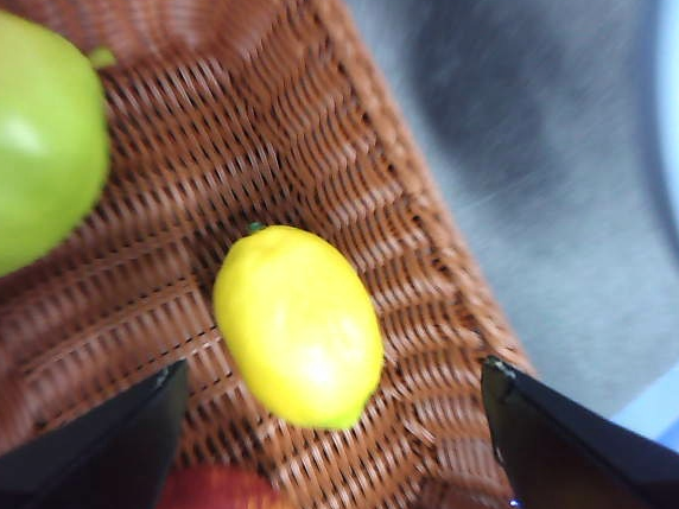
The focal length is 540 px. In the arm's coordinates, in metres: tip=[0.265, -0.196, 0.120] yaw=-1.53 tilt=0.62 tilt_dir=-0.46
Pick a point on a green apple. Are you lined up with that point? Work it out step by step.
Green apple: at (27, 107)
Spot straight below the gripper: (287, 373)
Gap right in the picture ≈ -0.080 m
Gap up in the picture ≈ 0.076 m
Picture right, in the arm's axes = (cos(yaw), sin(yaw)) = (cos(-1.53), sin(-1.53)) = (0.041, -0.999)
Picture up, in the arm's axes = (-sin(yaw), cos(yaw)) = (0.999, 0.041)
Move = gap right × picture right + gap up × picture up = -0.080 × (0.041, -0.999) + 0.076 × (0.999, 0.041) = (0.073, 0.083) m
Goal = tip + move = (0.265, -0.196) + (0.073, 0.083) = (0.338, -0.113) m
Length of the move = √(0.073² + 0.083²) = 0.111 m
Lined up (within 0.02 m)? 0.111 ≥ 0.02, so no
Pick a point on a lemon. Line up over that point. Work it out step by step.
Lemon: at (294, 313)
Spot straight below the gripper: (287, 373)
Gap right in the picture ≈ 0.002 m
Gap up in the picture ≈ 0.020 m
Picture right, in the arm's axes = (cos(yaw), sin(yaw)) = (cos(-1.53), sin(-1.53)) = (0.041, -0.999)
Picture up, in the arm's axes = (-sin(yaw), cos(yaw)) = (0.999, 0.041)
Move = gap right × picture right + gap up × picture up = 0.002 × (0.041, -0.999) + 0.020 × (0.999, 0.041) = (0.020, -0.001) m
Goal = tip + move = (0.265, -0.196) + (0.020, -0.001) = (0.285, -0.197) m
Length of the move = √(0.020² + (-0.001)²) = 0.02002 m
Lined up already (within 0.02 m)? 0.02002 ≥ 0.02, so no
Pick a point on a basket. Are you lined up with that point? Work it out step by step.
Basket: at (252, 112)
Spot straight below the gripper: (287, 373)
Gap right in the picture ≈ -0.005 m
Gap up in the picture ≈ 0.118 m
Picture right, in the arm's axes = (cos(yaw), sin(yaw)) = (cos(-1.53), sin(-1.53)) = (0.041, -0.999)
Picture up, in the arm's axes = (-sin(yaw), cos(yaw)) = (0.999, 0.041)
Move = gap right × picture right + gap up × picture up = -0.005 × (0.041, -0.999) + 0.118 × (0.999, 0.041) = (0.118, 0.010) m
Goal = tip + move = (0.265, -0.196) + (0.118, 0.010) = (0.383, -0.186) m
Length of the move = √(0.118² + 0.010²) = 0.118 m
Lined up (within 0.02 m)? 0.118 ≥ 0.02, so no
